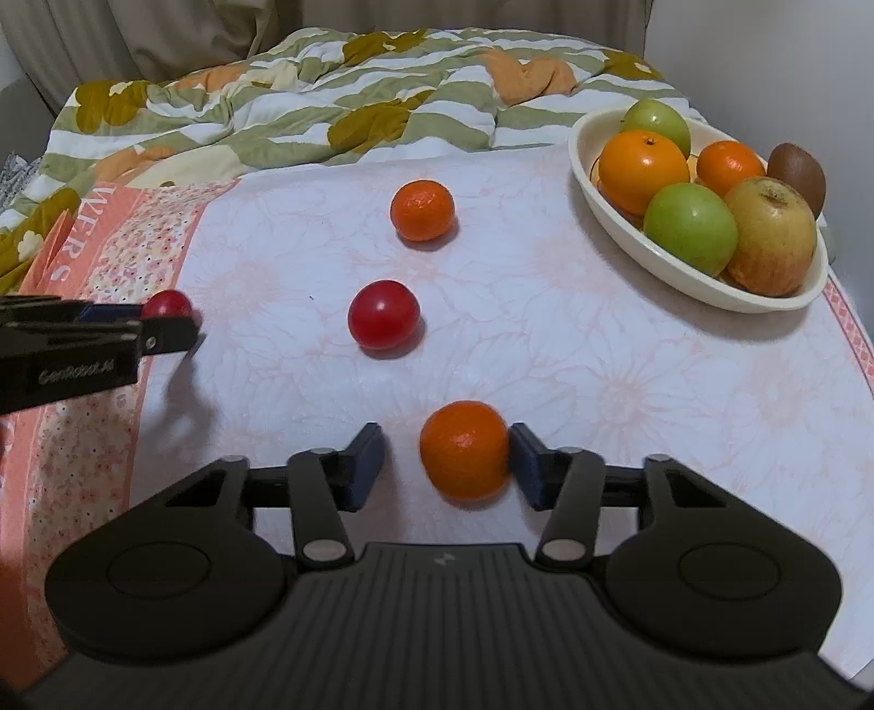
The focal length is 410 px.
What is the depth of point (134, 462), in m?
0.16
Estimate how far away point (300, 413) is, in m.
0.18
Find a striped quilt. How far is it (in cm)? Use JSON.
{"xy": [329, 97], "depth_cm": 70.8}
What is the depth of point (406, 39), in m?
0.89
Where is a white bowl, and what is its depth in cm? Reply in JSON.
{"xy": [596, 126], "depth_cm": 24.8}
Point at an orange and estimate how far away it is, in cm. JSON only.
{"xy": [462, 439], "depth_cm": 12.7}
